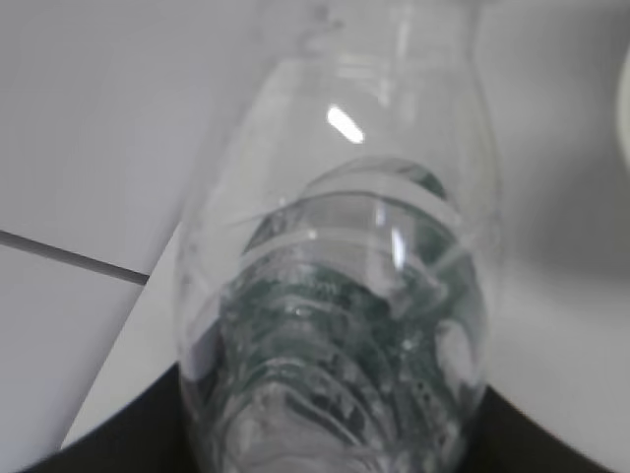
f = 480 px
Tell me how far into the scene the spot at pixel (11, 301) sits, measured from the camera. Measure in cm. 32.5 centimeters
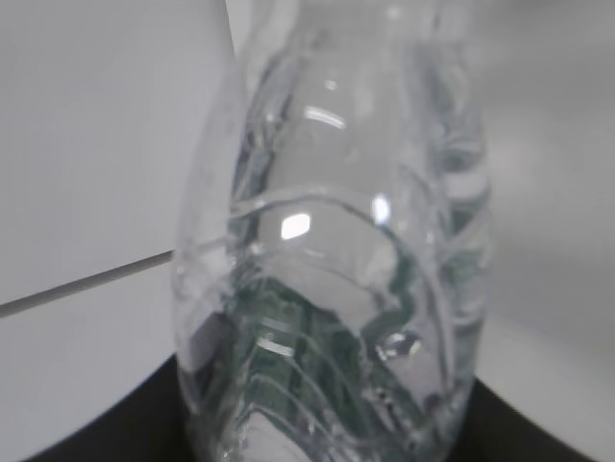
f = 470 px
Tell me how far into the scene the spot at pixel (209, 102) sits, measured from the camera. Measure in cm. 37.5 centimeters
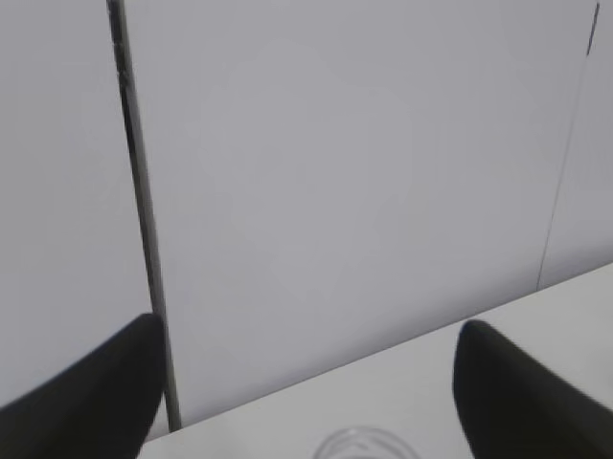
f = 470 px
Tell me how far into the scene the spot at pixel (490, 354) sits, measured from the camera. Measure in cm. 10.0 centimeters
